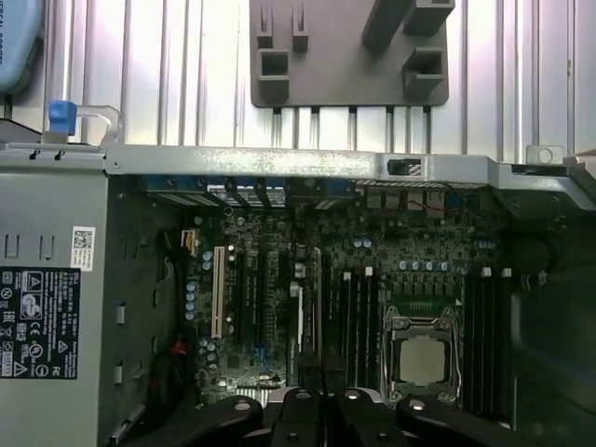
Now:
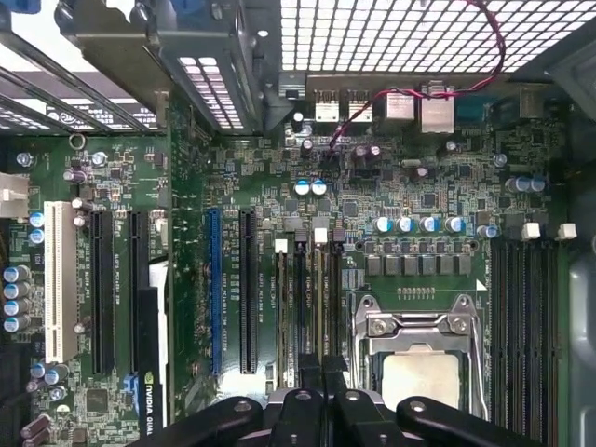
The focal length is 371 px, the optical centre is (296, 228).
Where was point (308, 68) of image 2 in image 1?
[368, 184]
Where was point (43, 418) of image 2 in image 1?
[201, 371]
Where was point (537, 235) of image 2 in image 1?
[489, 274]
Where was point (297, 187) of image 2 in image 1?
[355, 242]
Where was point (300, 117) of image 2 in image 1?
[358, 204]
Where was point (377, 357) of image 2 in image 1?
[397, 341]
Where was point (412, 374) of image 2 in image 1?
[417, 352]
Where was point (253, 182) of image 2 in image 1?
[328, 237]
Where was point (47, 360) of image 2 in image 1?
[212, 336]
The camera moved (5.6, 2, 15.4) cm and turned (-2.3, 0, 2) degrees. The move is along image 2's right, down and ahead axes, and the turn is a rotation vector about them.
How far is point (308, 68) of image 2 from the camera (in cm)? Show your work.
Same point in image 1: (368, 184)
Lens distortion: small
With the camera's turn undone = (368, 184) rotated by (2.3, 0, -2) degrees = (367, 166)
Shift in y = 166 - 68 = 98 px
Pixels from centre = 166 - 228 = -62 px
Depth = (focal length * move down - pixels from centre * move ahead) / shift = (371 * 2 - (-62) * 15.4) / 98 = (742 - (-954.8)) / 98 = 1696.8 / 98 = 17.3 cm
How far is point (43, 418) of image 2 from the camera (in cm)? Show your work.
Same point in image 1: (201, 371)
Lens distortion: small
With the camera's turn undone = (201, 371) rotated by (2.3, 0, -2) degrees = (207, 357)
Shift in x = 207 - 43 = 164 px
Pixels from centre = 207 - 296 = -89 px
Depth = (focal length * move right - pixels from centre * move ahead) / shift = (371 * 5.6 - (-89) * 15.4) / 164 = (2077.6 - (-1370.6)) / 164 = 3448.2 / 164 = 21.0 cm
